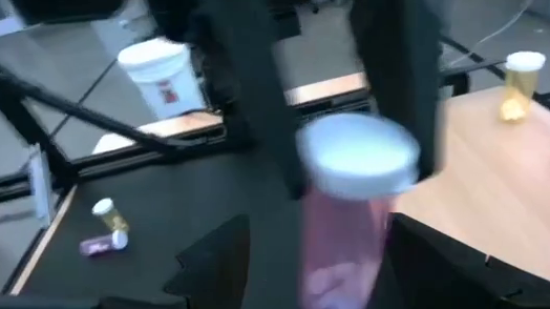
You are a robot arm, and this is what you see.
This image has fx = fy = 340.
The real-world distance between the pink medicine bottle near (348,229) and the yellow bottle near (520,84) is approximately 30.9 centimetres.
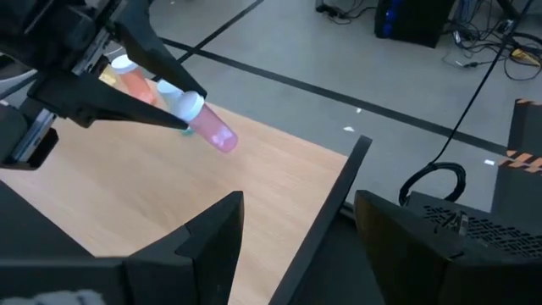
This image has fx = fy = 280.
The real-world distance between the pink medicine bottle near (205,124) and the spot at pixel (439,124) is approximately 169.5 centimetres.
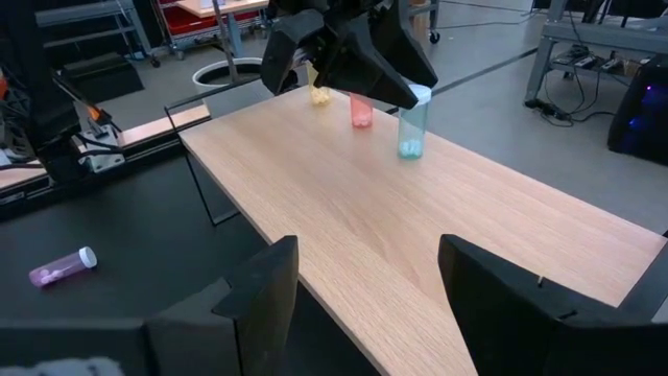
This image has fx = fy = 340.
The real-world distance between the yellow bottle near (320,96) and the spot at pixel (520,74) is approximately 307.9 centimetres.
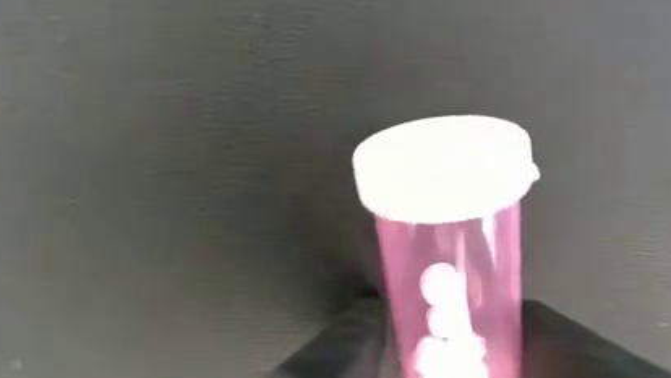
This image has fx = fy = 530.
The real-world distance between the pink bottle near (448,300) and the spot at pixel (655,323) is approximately 6.1 centimetres.
